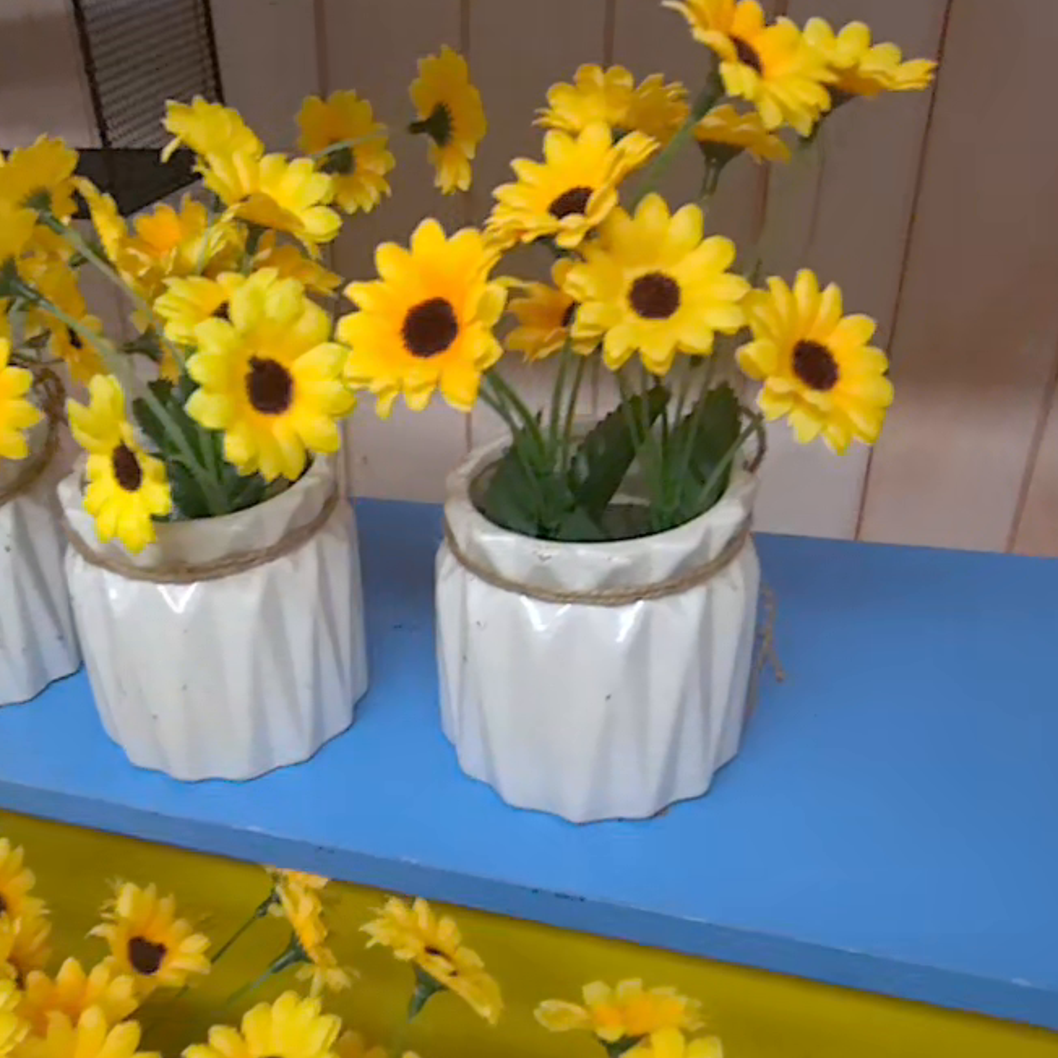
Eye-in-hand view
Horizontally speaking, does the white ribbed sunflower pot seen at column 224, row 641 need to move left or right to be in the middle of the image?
Right
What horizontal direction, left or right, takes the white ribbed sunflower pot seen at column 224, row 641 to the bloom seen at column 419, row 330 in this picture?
Right
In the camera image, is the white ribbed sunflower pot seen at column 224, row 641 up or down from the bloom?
Down
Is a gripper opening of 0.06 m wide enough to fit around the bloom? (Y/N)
Y
